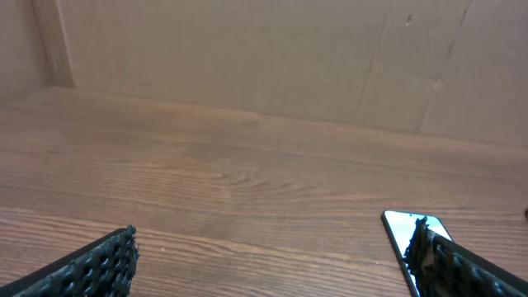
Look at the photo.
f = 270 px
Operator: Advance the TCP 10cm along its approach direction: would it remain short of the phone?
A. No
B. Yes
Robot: B
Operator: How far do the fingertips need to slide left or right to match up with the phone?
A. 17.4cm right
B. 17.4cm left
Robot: A
